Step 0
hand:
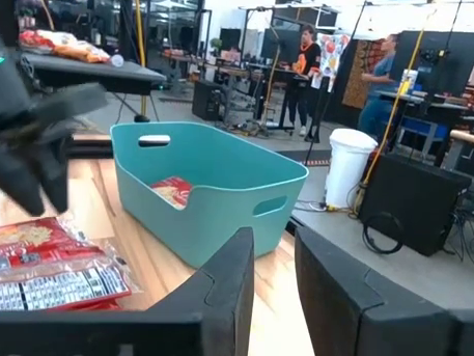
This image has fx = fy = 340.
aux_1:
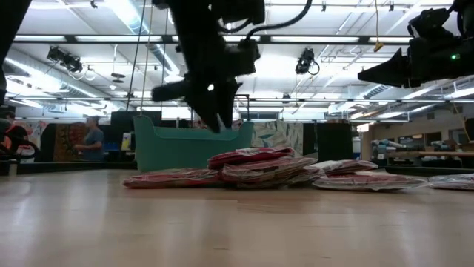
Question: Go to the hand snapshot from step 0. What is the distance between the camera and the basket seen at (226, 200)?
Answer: 359 mm

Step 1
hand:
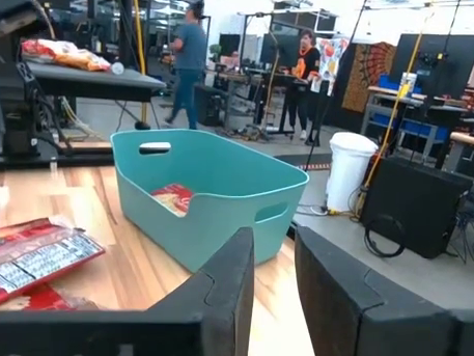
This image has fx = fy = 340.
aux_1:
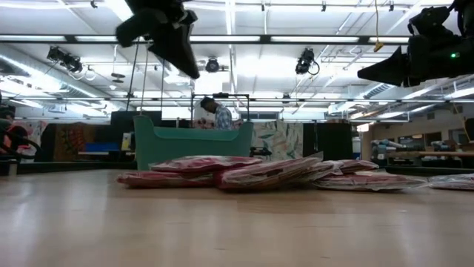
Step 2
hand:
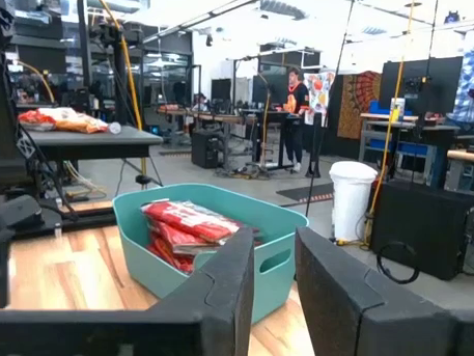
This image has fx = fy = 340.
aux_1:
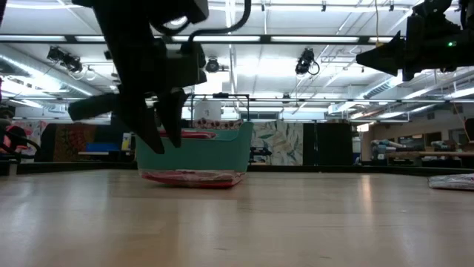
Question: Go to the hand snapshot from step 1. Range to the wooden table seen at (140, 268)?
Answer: 406 mm

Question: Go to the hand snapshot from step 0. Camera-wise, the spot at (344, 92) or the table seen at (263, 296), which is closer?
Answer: the table seen at (263, 296)

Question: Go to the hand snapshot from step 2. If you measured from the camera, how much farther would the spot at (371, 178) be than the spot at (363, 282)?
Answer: 2514 mm

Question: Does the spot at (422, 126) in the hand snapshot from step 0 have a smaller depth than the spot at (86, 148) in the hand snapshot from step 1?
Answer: nope

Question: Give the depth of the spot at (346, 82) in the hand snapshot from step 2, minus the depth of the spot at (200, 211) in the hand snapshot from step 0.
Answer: 5070 mm

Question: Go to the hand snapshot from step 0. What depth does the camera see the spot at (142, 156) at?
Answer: 556 mm

